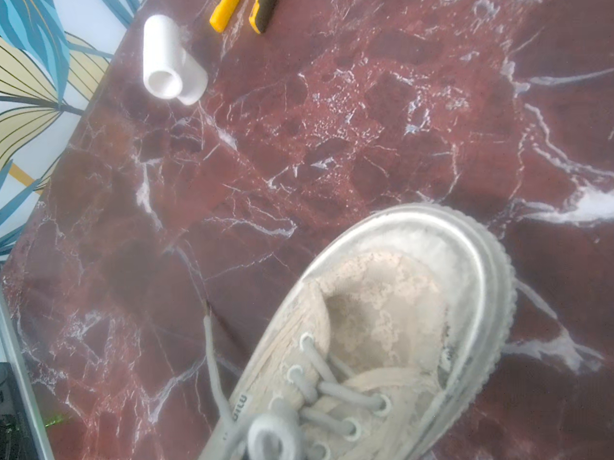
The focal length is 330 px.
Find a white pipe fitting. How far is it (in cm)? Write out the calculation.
Position in the image: (174, 74)
Edge pixels: (143, 77), (186, 51)
Span in the image = √((186 − 143)² + (77 − 51)²) = 50 px
Actual span ≈ 4.7 cm
Distance = focal length × actual span / span in the image = 330 × 4.7 / 50 = 31.0 cm
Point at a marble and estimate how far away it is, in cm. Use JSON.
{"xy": [541, 102], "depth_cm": 17.3}
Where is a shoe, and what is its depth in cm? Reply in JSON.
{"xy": [377, 354], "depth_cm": 15.5}
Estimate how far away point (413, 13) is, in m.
0.224
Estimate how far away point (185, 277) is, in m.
0.284
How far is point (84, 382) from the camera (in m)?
0.327
